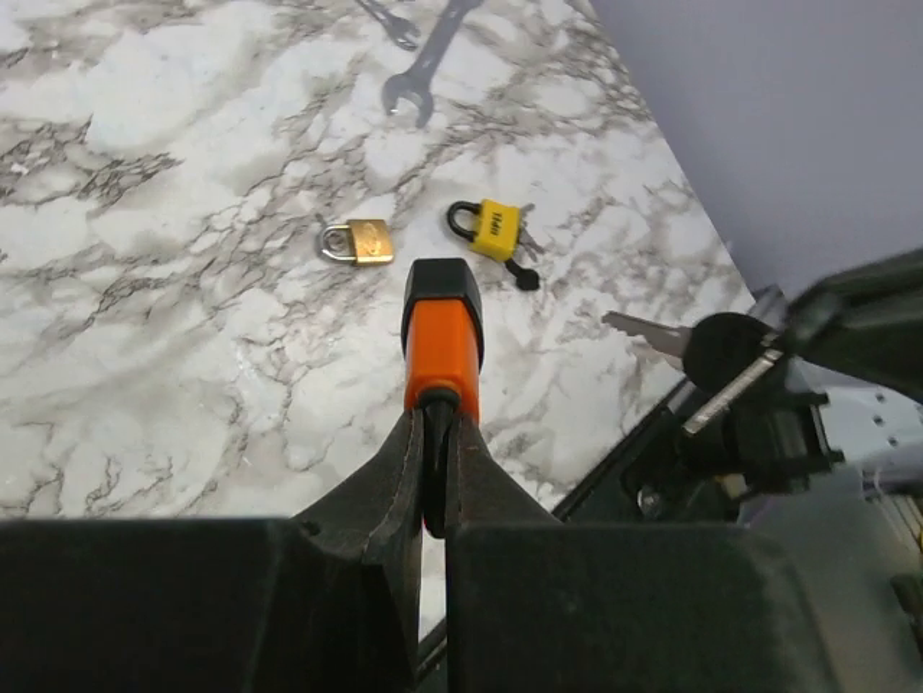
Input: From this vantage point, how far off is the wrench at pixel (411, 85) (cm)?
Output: 51 cm
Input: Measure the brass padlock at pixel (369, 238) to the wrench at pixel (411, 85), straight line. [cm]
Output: 17 cm
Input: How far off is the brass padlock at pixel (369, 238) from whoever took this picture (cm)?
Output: 44 cm
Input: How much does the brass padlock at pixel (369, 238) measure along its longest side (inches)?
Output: 2 in
